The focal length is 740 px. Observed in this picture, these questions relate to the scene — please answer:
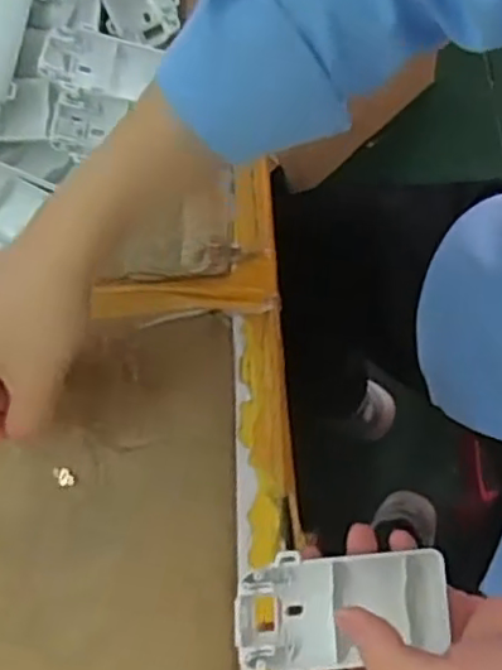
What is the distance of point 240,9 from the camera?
0.330 m

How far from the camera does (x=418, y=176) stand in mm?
1229

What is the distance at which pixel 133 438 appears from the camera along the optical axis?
0.471 m

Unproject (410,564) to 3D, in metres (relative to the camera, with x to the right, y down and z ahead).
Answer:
(0.075, 0.105, 0.355)

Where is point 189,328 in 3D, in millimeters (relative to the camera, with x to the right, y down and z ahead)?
(-37, -6, 476)

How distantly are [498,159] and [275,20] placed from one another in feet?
3.164

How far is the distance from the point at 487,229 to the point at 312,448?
0.556 m

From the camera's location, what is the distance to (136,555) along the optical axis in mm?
463

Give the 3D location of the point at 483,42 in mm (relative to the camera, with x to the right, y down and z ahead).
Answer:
(117, -148, 348)

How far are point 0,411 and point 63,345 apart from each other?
2.56 inches

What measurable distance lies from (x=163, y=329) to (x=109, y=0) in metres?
0.233

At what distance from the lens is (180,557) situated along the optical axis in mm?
460

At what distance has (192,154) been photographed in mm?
364

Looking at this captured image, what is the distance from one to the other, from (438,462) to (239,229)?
2.352 feet

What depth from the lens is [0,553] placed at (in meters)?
0.472

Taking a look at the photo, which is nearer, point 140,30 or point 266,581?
point 266,581

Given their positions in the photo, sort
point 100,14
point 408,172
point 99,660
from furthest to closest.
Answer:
1. point 408,172
2. point 100,14
3. point 99,660

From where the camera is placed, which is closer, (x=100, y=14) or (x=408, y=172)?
(x=100, y=14)

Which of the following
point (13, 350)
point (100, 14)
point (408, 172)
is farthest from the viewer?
point (408, 172)

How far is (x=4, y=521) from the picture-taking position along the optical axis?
0.473 m

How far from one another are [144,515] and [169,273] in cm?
14.4

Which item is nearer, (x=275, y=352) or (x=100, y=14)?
(x=275, y=352)

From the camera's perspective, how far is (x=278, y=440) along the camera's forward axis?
459mm
